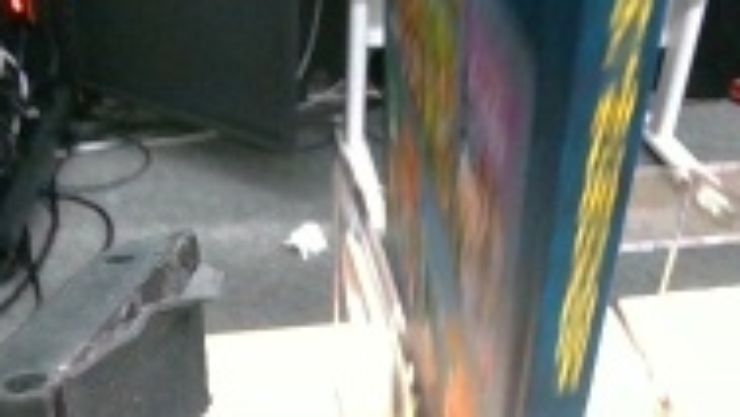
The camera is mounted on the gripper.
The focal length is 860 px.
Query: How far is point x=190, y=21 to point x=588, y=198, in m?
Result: Approx. 1.705 m
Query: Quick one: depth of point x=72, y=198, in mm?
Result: Approx. 1749 mm
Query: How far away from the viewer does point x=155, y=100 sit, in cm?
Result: Approx. 187.0 cm
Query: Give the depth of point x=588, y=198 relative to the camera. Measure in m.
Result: Approx. 0.087 m
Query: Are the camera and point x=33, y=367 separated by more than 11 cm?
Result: No
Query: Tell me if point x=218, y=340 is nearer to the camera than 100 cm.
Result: Yes
